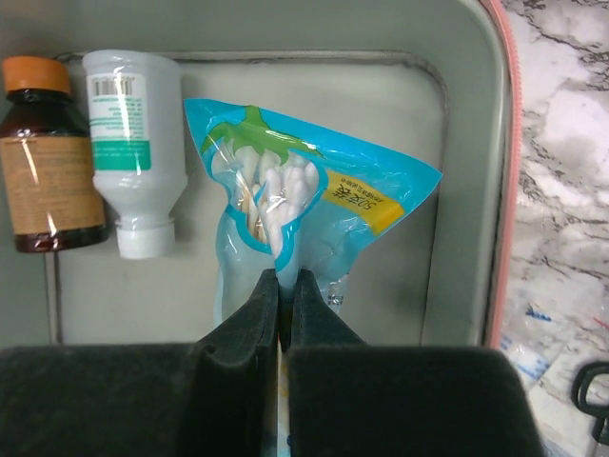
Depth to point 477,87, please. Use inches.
5.6
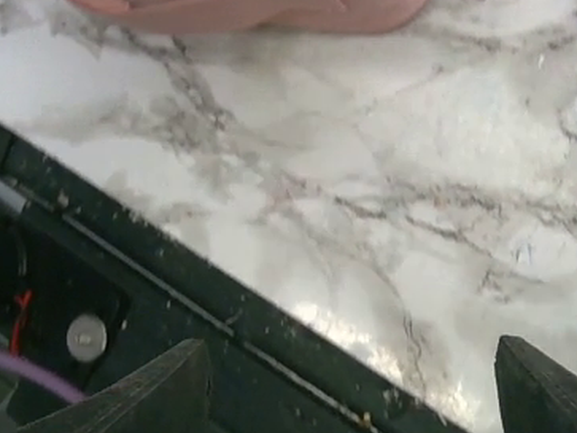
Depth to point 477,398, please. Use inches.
11.2
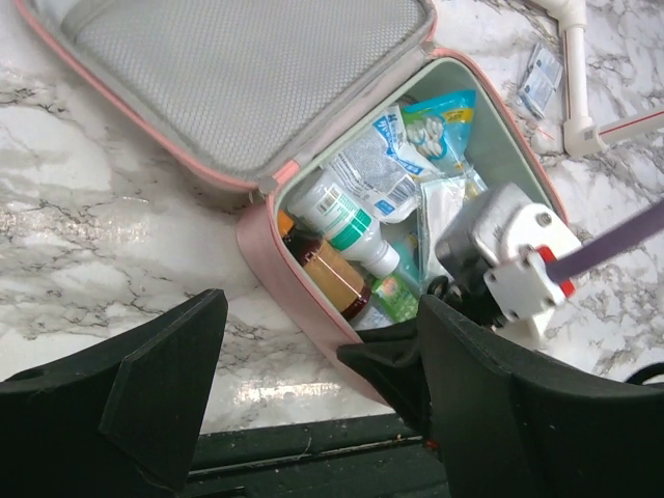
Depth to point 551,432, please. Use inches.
2.2
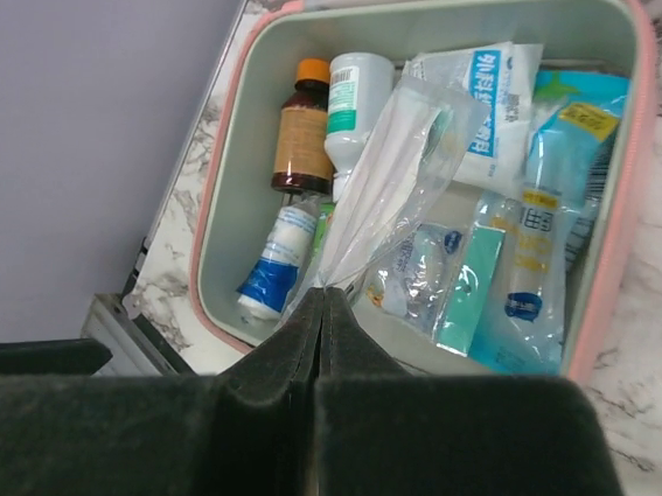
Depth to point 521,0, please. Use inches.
8.5
